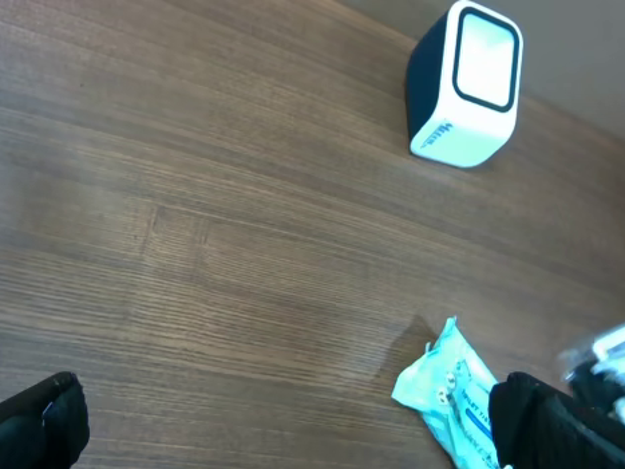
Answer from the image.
**Compared with the jaws, is the mint-green plastic packet on the left or the right?
Options: right | left**
right

**how far in front of the tool tip is the mint-green plastic packet, along the approach
Options: 0.093 metres | 0.178 metres | 0.338 metres**
0.178 metres

